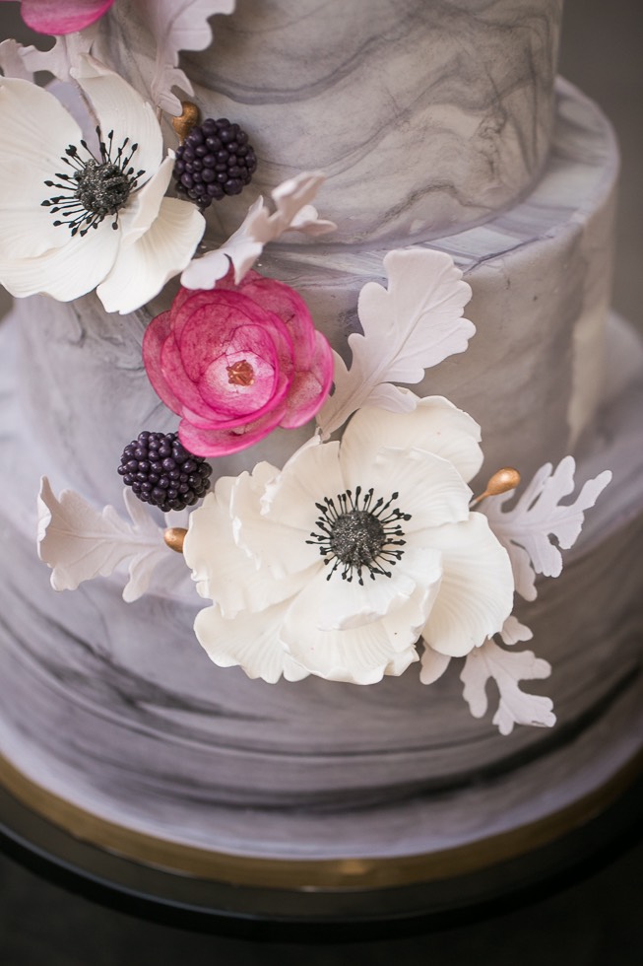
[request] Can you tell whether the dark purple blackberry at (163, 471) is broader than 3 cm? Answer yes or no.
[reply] No.
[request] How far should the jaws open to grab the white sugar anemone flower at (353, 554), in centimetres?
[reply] The true width of the white sugar anemone flower at (353, 554) is 7.7 cm.
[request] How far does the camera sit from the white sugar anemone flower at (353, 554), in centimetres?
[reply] From the lens, the white sugar anemone flower at (353, 554) is about 42.8 cm away.
